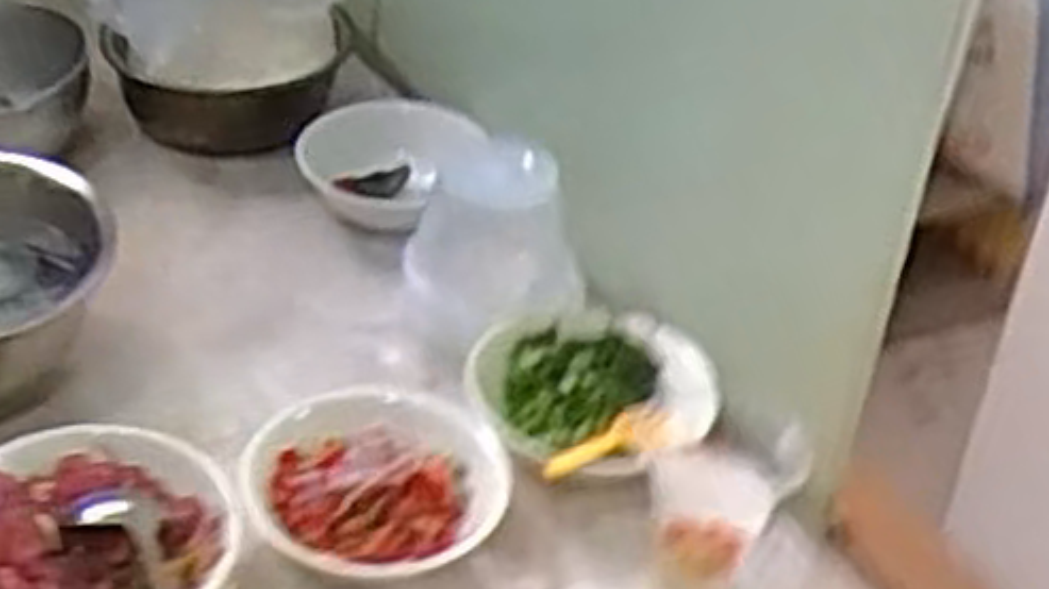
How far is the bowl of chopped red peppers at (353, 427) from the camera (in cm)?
90.4
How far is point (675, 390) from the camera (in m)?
0.920
